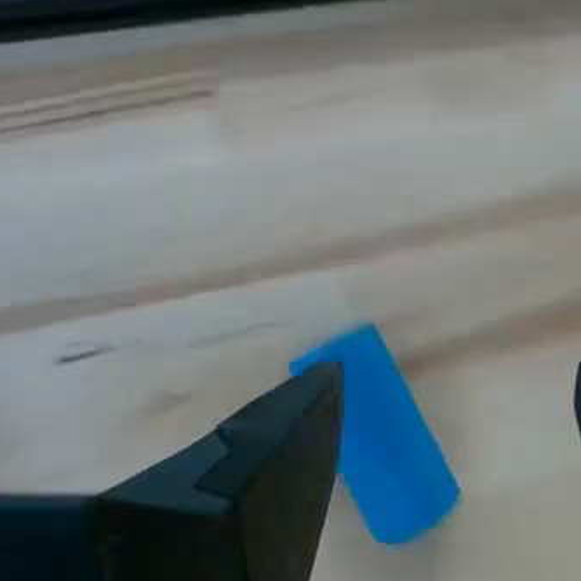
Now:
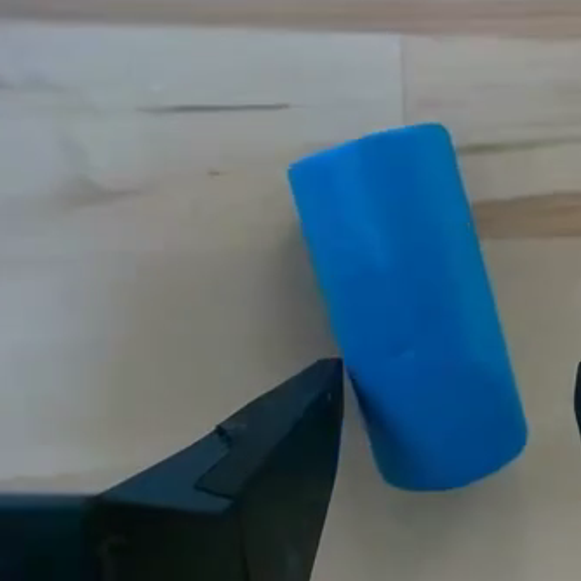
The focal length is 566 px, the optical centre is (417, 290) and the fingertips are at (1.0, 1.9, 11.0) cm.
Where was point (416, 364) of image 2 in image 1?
[377, 463]
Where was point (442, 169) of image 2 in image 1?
[377, 348]
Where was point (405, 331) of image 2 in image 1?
[368, 445]
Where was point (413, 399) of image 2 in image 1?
[378, 485]
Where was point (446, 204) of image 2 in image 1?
[383, 367]
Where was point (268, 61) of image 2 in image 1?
[263, 301]
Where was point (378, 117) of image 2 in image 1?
[334, 319]
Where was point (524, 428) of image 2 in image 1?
[451, 489]
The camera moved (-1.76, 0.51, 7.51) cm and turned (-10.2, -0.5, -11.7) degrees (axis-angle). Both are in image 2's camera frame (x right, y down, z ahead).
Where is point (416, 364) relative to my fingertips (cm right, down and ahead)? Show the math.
Match in image 1: (377, 463)
Lens distortion: small
Without the rotation = (377, 463) rotated by (10.2, 0.5, 11.7) degrees = (360, 347)
Parallax in x = 360 - 416 = -56 px
Pixels from centre = 360 - 417 = -57 px
Depth = (focal length × move right - pixels from centre × move ahead) / parallax = (566 × (-1.76) - (-57) × 7.51) / (-56) = (-996.16 - (-428.07)) / (-56) = -568.09 / (-56) = 10.1 cm
Right of the camera = (x - centre x) × depth / focal length = (416 - 417) × 10.1 / 566 = 0.0 cm
Down from the camera = (y - centre y) × depth / focal length = (364 - 290) × 10.1 / 566 = 1.3 cm
From the fingertips = (right, down, depth) - fingertips = (0.0, 1.3, 10.1) - (1.0, 1.9, 11.0) = (-1.0, -0.6, -0.9) cm
Would the fingertips close on that exact spot? yes
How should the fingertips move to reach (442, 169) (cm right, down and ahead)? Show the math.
Match in image 1: (377, 348)
Lens distortion: small
Without the rotation = (377, 348) rotated by (10.2, 0.5, 11.7) degrees = (381, 239)
Parallax in y = 239 - 169 = 70 px
Pixels from centre = 239 - 290 = -51 px
Depth = (focal length × move down - pixels from centre × move ahead) / parallax = (566 × 0.51 - (-51) × 7.51) / 70 = (288.66 - (-383.01)) / 70 = 671.67 / 70 = 9.6 cm
Right of the camera = (x - centre x) × depth / focal length = (442 - 417) × 9.6 / 566 = 0.4 cm
Down from the camera = (y - centre y) × depth / focal length = (169 - 290) × 9.6 / 566 = -2.1 cm
From the fingertips = (right, down, depth) - fingertips = (0.4, -2.1, 9.6) - (1.0, 1.9, 11.0) = (-0.6, -4.0, -1.4) cm
Would the fingertips close on that exact spot? no
